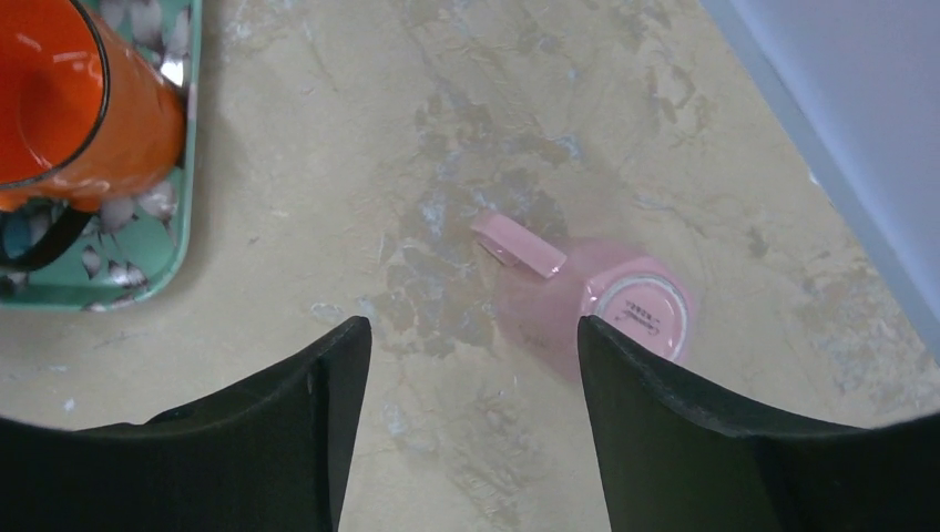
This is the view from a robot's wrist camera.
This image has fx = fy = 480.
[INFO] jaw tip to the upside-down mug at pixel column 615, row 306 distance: 3.5 in
